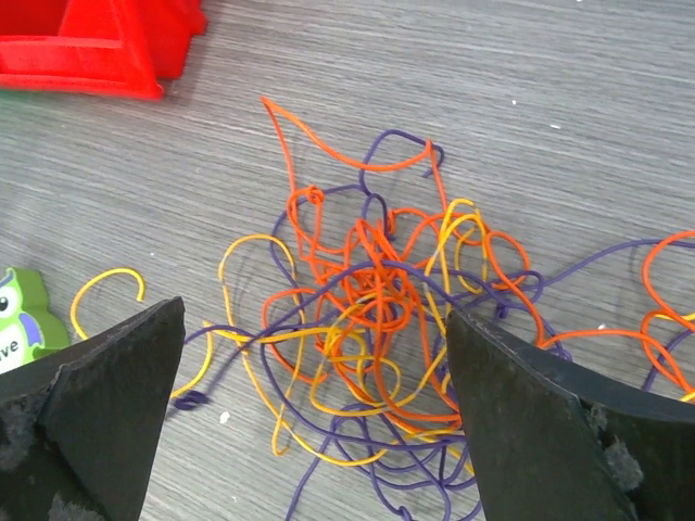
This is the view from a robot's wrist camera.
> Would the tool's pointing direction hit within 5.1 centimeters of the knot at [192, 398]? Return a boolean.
False
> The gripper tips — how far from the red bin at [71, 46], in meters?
0.202 meters
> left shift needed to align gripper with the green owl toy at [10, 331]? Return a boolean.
True
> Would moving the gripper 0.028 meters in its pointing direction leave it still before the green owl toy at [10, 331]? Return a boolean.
True
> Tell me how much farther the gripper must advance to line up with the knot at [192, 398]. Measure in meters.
0.014 meters
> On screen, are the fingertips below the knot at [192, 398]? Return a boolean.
False
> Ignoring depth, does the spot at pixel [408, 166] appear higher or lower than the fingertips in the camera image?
Higher
